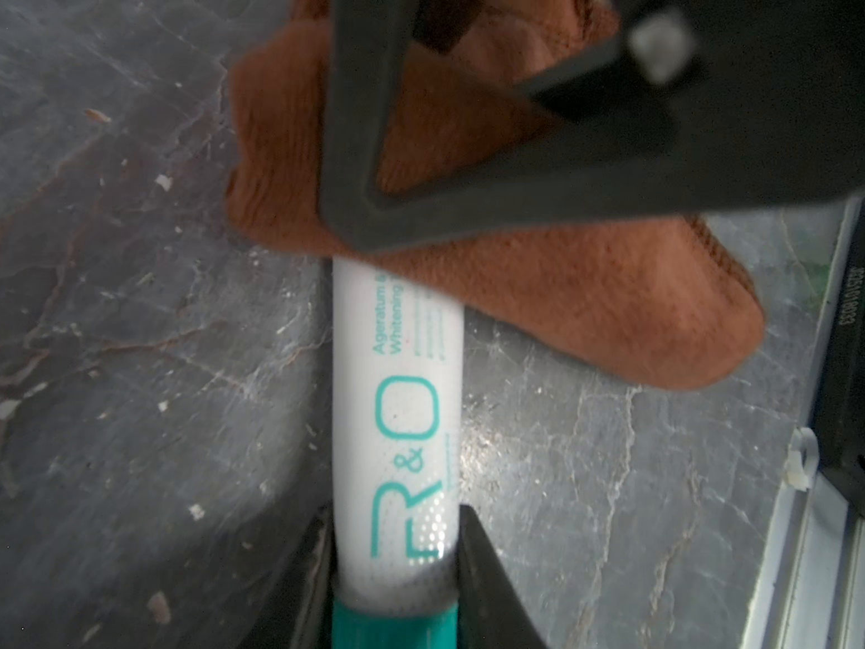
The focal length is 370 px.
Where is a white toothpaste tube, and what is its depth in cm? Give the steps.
Pixel: (397, 323)
Edge pixels: (332, 463), (457, 463)
Size in pixels = 457 - 332 = 125 px
Real size ≈ 2.8 cm
Distance from the camera = focal length * real size / size in pixels = 370 * 2.8 / 125 = 8.3 cm
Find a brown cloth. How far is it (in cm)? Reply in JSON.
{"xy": [635, 296], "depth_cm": 9.4}
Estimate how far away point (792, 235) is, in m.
0.204
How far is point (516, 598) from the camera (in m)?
0.067
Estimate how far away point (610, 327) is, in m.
0.101
